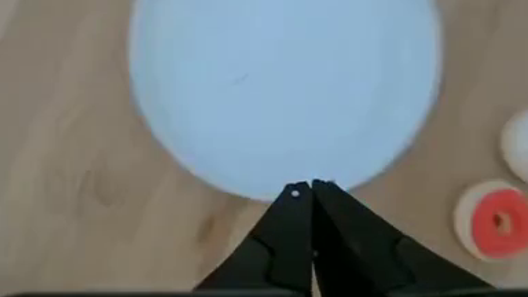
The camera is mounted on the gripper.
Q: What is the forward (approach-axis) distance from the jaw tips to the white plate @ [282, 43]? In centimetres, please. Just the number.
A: 19.9
